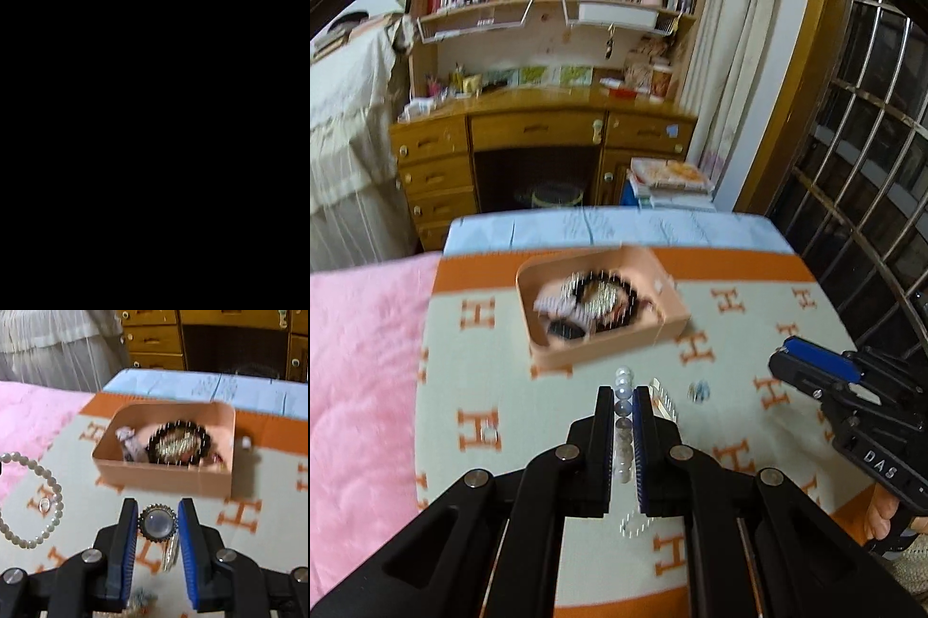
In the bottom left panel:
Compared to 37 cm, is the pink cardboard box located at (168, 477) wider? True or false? false
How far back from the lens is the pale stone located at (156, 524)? About 11.8 cm.
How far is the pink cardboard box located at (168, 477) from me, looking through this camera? The depth is 29.6 cm.
